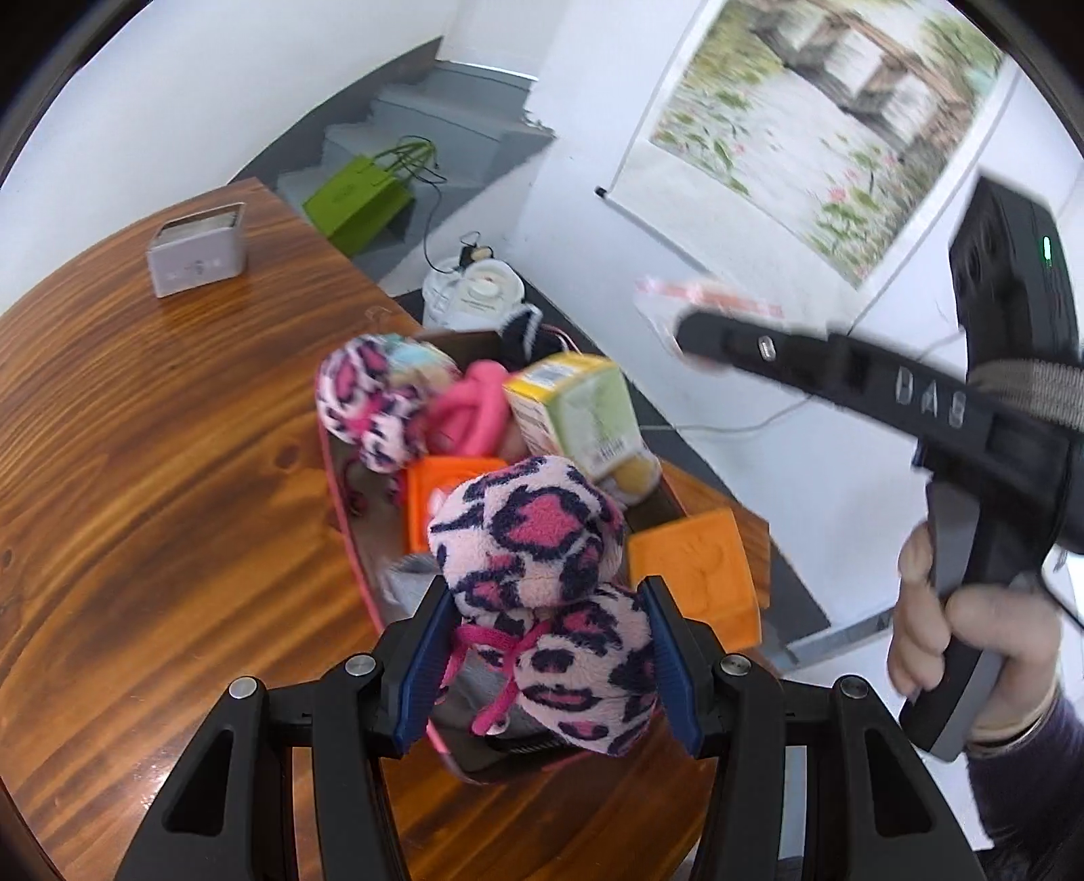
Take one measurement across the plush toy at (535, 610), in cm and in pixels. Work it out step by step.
True size ≈ 4.6 cm
Endpoints: (463, 619), (637, 599)
Size in pixels = √((637 − 463)² + (619 − 599)²) = 175 px
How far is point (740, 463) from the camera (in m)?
1.092
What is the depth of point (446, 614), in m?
0.096
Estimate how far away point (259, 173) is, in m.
1.072
